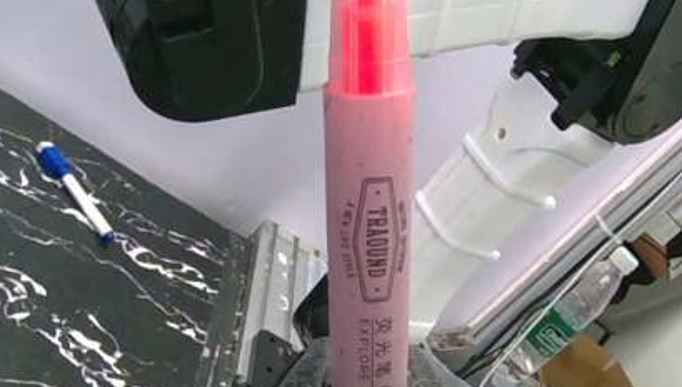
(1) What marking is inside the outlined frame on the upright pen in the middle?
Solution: The word TRAOUND is printed inside the frame.
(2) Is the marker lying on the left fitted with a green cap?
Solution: No, the cap on that marker is blue.
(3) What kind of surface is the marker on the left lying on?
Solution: A black, marble-look surface with white veins
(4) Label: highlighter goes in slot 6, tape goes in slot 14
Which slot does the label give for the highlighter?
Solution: Slot 6
(5) Checking: how far is the pink-red pen at x=371, y=246 from the surface at x=15, y=377? Answer in millimeters.
Solution: 426 millimeters
